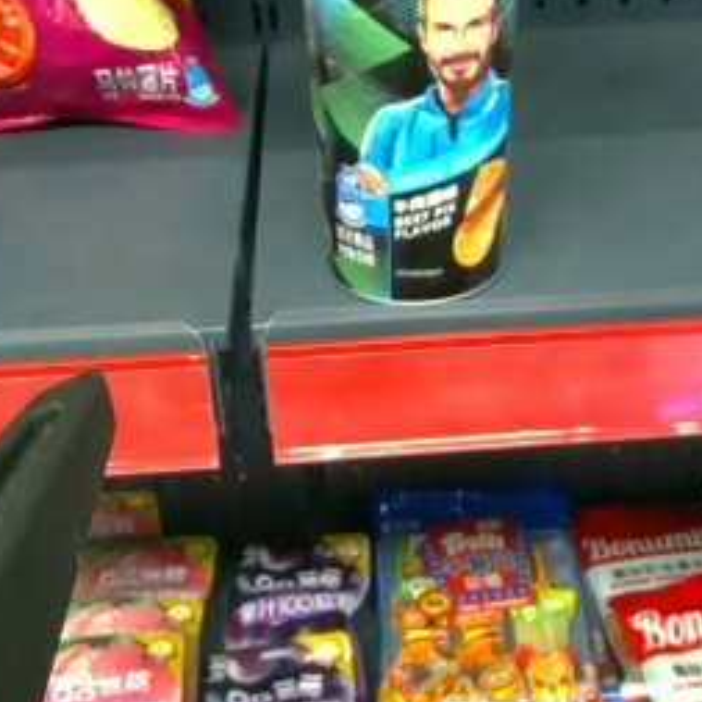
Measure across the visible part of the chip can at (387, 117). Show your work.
Physical span ≈ 6.0 cm
Edges: (314, 117), (509, 117)
Apparent span = 509 − 314 = 195 px
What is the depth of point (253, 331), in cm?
29.8
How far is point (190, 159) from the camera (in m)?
0.400
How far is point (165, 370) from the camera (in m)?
0.293
